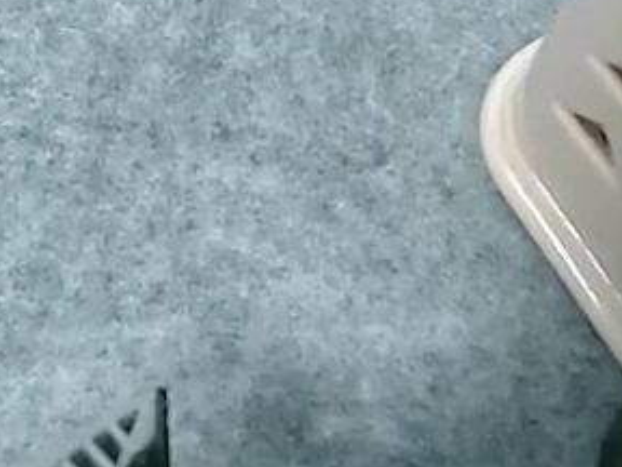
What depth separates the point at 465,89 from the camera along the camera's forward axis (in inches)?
6.02

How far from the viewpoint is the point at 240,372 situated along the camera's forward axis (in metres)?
0.141

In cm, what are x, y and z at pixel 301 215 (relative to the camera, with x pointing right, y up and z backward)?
(-0.1, 0.3, -14.7)

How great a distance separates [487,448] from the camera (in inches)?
5.54

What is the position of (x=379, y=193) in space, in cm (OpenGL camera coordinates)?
(1.0, 0.6, -14.8)

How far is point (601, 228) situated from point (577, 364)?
0.071 feet

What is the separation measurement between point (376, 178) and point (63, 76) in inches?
2.01

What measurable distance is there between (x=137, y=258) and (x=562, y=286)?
63 mm

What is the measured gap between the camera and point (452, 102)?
0.152 metres

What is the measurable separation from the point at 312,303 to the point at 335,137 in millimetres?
26

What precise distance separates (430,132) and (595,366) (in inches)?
1.66

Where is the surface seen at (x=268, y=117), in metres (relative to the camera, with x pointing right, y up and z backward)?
(-0.007, 0.018, -0.150)

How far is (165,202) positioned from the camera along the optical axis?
0.480 feet

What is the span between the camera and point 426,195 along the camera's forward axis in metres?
0.149

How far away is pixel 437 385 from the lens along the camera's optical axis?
0.467 feet

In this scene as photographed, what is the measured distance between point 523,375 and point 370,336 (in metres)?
0.023

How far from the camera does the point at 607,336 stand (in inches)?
5.63

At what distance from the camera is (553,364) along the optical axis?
0.472 ft
